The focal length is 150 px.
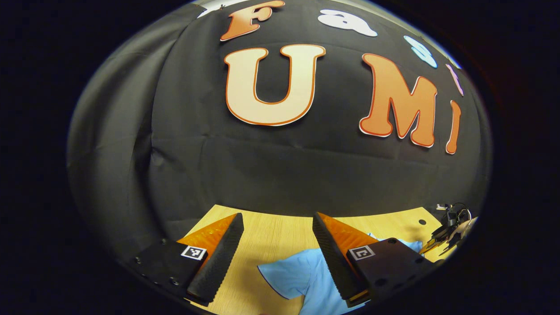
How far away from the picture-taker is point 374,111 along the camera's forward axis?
0.353 meters

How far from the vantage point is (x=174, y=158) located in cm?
42.4

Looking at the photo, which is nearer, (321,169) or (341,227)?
(341,227)

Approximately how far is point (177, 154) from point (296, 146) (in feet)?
1.426

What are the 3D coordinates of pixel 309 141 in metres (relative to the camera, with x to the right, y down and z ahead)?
(0.093, -0.059, 0.440)

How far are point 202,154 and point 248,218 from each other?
35.4 cm

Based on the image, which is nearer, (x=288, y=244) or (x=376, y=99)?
(x=376, y=99)

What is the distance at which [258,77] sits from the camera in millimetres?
396

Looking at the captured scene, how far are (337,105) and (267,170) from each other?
1.115 ft

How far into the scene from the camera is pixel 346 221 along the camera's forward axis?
0.516 m

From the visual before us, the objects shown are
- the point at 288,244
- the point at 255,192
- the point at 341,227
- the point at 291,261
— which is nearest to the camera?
the point at 341,227

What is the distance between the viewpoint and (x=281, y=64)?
36.7cm

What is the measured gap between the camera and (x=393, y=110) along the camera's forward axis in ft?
1.084

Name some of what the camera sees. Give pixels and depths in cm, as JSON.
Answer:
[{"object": "table", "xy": [270, 227], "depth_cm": 49.0}]

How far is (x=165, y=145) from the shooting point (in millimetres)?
387

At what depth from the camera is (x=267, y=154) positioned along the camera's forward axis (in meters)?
0.481

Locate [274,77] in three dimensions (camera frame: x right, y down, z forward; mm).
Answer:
(-18, -288, 388)

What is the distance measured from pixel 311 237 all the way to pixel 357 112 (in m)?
0.510
